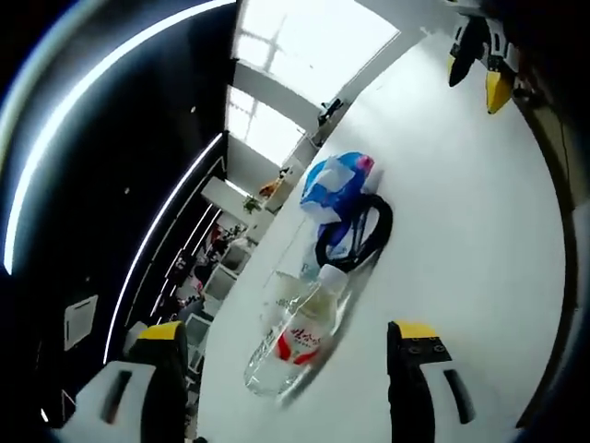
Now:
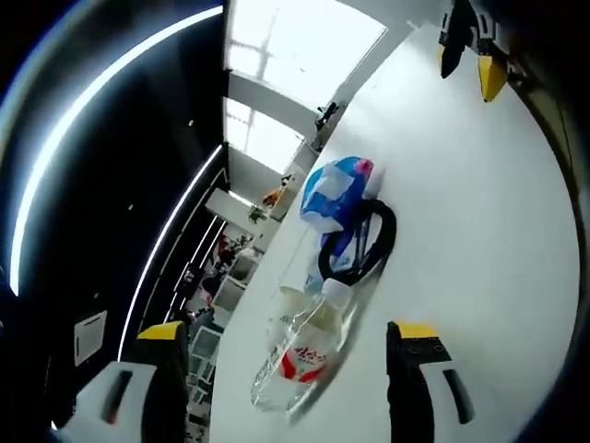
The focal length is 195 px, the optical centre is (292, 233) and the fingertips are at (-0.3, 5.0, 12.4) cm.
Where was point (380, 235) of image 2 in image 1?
[376, 228]
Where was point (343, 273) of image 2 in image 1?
[339, 261]
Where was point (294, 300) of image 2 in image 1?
[290, 285]
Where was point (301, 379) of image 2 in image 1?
[296, 361]
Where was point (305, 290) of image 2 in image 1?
[301, 277]
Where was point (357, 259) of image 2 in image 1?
[353, 249]
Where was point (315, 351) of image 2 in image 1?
[310, 333]
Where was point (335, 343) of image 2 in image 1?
[329, 327]
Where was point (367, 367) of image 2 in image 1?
[360, 353]
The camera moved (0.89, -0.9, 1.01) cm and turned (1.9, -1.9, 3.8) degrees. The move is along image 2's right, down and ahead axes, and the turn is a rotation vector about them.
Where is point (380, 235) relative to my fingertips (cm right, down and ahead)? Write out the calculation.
In image 1: (376, 228)
Lens distortion: small
Without the rotation = (376, 228) rotated by (-1.9, 1.9, -3.8) degrees = (383, 229)
Parallax in y = 229 − 235 = -6 px, too small to triangulate
Depth ≈ 21.0 cm
Right of the camera ≈ 10.2 cm
Down from the camera ≈ 0.3 cm
Offset = (right, down, depth) − fingertips = (10.2, 0.3, 21.0) − (-0.3, 5.0, 12.4) = (10.5, -4.7, 8.6) cm
Between the fingers? no
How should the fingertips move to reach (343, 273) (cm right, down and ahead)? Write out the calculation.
In image 1: (339, 261)
Lens distortion: small
Without the rotation = (339, 261) rotated by (-1.9, 1.9, -3.8) degrees = (348, 264)
Parallax in y = 264 − 273 = -9 px, too small to triangulate
Depth ≈ 23.3 cm
Right of the camera ≈ 6.3 cm
Down from the camera ≈ 5.0 cm
Offset = (right, down, depth) − fingertips = (6.3, 5.0, 23.3) − (-0.3, 5.0, 12.4) = (6.6, 0.0, 10.9) cm
Between the fingers? no
